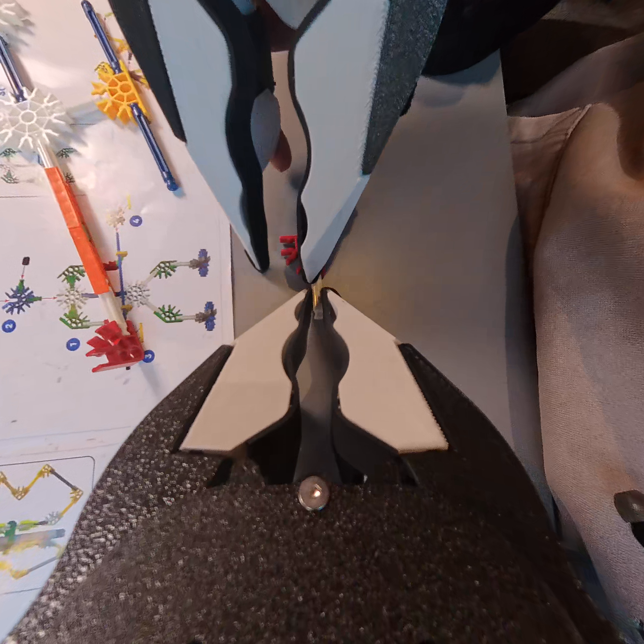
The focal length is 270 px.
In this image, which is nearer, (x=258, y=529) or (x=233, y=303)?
(x=258, y=529)

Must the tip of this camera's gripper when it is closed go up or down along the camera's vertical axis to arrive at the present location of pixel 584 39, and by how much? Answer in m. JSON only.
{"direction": "up", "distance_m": 0.246}

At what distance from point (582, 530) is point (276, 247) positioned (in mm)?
204

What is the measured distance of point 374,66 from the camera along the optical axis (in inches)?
2.90

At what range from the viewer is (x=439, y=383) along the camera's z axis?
82 mm

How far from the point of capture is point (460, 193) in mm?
172

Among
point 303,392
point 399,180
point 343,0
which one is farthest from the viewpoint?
point 399,180

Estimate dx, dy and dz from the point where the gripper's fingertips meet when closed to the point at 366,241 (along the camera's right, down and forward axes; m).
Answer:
(0.027, -0.034, 0.011)

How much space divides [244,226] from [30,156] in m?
0.145

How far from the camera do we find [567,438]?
126mm

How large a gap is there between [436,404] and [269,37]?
15.2cm

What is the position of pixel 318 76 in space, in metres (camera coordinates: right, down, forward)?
(-0.001, -0.071, 0.078)

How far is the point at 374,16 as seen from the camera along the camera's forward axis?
67 mm

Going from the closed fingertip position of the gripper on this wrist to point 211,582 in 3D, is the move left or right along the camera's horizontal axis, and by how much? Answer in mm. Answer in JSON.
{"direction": "left", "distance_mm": 17}

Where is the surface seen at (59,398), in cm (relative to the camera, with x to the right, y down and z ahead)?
(-13.4, 3.9, 13.8)

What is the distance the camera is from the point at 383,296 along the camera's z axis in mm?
160

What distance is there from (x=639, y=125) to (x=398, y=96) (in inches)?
5.78

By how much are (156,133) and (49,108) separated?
0.179ft

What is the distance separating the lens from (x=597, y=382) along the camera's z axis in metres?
0.119

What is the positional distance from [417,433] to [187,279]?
0.460 ft

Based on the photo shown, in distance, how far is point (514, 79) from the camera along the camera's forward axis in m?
0.228

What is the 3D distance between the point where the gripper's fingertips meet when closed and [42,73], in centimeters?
21.3

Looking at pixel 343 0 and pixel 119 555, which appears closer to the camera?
pixel 119 555

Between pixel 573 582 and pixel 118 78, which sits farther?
pixel 118 78

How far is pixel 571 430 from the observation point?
124 millimetres

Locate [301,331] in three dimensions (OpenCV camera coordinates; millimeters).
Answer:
(-8, 4, 107)

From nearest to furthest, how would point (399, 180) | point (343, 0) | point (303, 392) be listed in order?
point (343, 0), point (303, 392), point (399, 180)
